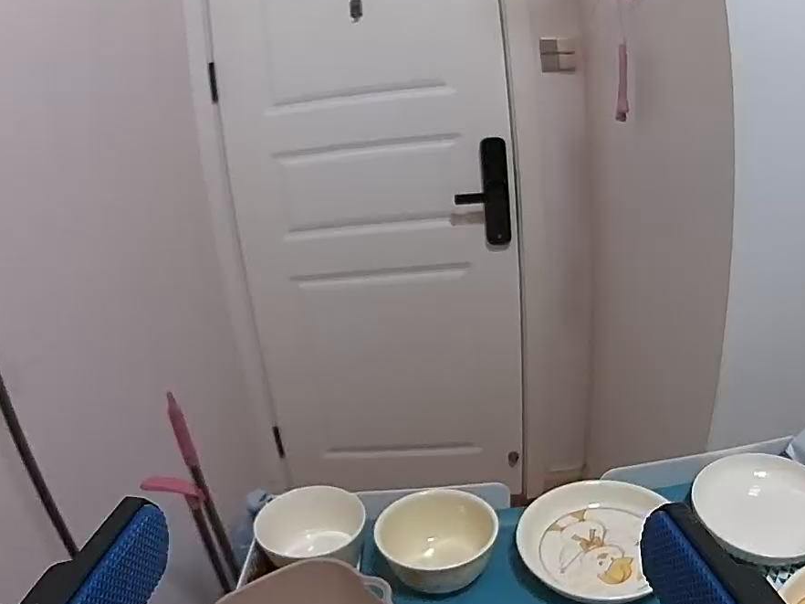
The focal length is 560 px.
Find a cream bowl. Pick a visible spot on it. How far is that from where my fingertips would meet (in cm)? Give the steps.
Where the fingertips would meet: pixel (406, 510), depth ≈ 13.1 cm
Cream bowl: pixel (435, 541), depth ≈ 58.7 cm
Forward = object depth − fingertip depth = 58.7 − 13.1 = 45.6 cm
Right of the fingertips ≈ 3.0 cm
Down from the fingertips ≈ 15.7 cm
Total distance = √(forward² + right² + down²) = √(45.6² + 3.0² + 15.7²) = 48.3 cm
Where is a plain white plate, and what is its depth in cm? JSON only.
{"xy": [766, 507], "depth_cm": 55.9}
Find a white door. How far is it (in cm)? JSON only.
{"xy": [362, 151], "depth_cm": 131.9}
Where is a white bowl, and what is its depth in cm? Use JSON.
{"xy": [309, 527], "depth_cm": 60.8}
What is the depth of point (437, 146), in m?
1.30
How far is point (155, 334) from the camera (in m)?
1.08
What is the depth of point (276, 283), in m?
1.47
